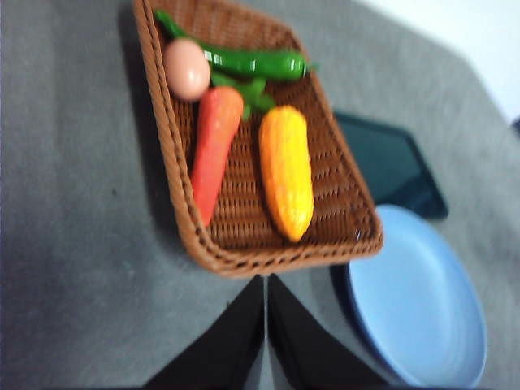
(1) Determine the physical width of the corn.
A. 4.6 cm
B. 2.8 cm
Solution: A. 4.6 cm
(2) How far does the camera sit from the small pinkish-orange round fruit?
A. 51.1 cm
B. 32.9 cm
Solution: B. 32.9 cm
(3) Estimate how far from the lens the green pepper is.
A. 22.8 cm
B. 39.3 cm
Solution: B. 39.3 cm
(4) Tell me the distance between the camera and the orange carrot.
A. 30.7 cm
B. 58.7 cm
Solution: A. 30.7 cm
